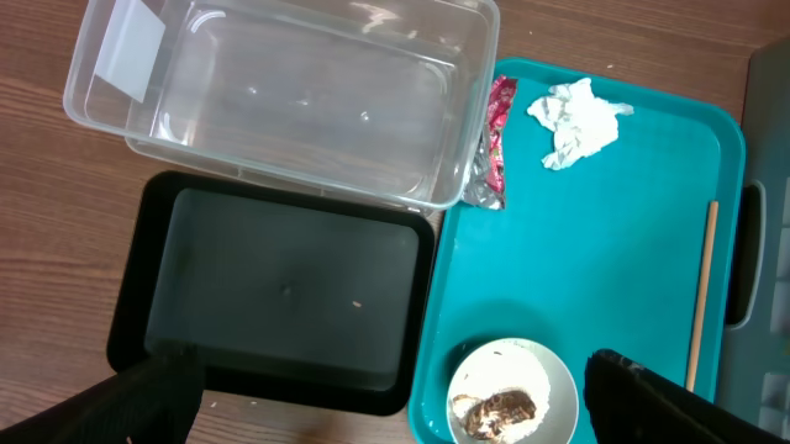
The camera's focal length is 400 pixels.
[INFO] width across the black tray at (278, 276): 276 millimetres
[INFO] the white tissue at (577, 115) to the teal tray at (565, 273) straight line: 162 millimetres
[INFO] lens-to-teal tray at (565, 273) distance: 417 millimetres
